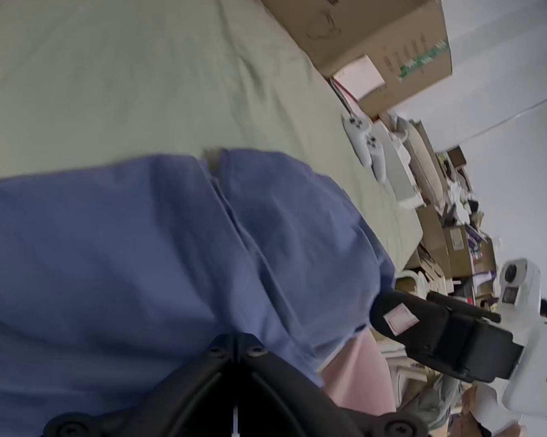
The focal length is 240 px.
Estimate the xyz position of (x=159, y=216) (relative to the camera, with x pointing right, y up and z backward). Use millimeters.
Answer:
(-63, 2, -122)

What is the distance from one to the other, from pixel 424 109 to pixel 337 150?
2.452 meters

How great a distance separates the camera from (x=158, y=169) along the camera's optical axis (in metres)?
0.129

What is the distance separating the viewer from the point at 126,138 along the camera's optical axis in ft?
0.435

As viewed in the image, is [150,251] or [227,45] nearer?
[150,251]

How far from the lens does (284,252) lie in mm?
157

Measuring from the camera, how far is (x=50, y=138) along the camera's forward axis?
0.093 m

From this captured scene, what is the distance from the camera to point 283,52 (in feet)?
1.559

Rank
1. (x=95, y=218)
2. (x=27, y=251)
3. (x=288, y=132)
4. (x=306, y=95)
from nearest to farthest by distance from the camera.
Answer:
(x=27, y=251) < (x=95, y=218) < (x=288, y=132) < (x=306, y=95)

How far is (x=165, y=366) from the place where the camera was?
9.5cm

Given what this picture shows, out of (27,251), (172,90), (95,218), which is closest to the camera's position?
(27,251)

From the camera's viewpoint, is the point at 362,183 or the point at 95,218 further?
the point at 362,183

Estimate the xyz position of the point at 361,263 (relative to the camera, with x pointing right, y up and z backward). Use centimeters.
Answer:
(8.0, -3.9, -20.3)

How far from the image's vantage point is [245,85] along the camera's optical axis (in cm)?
26.6

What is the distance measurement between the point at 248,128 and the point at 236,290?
173 mm

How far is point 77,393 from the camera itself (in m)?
0.061

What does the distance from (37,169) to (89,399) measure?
0.126m

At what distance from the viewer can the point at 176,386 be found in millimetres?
58

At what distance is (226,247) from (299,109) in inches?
12.34

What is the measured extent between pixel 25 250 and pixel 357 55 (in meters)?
0.852

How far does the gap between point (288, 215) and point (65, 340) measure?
0.158m

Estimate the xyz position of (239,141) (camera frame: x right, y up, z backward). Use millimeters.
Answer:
(-30, 72, -213)

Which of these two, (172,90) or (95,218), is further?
(172,90)
